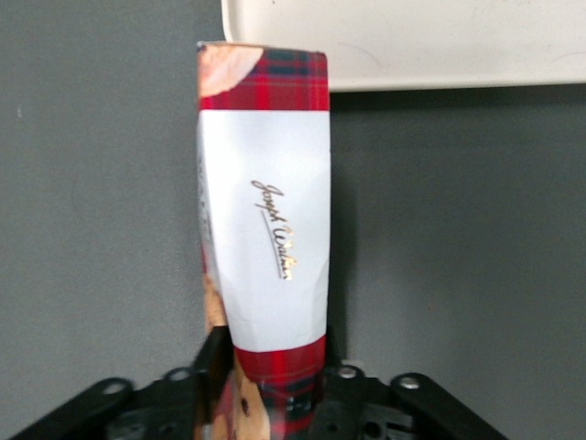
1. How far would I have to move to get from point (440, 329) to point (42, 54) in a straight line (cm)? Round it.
Approximately 25 cm.
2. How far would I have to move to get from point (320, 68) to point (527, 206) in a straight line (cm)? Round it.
Approximately 15 cm.
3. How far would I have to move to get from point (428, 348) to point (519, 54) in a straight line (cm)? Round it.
Approximately 16 cm.
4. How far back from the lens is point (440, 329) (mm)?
Approximately 198 mm.
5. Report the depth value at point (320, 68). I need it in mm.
Approximately 113 mm.
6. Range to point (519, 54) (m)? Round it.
Approximately 0.18 m.
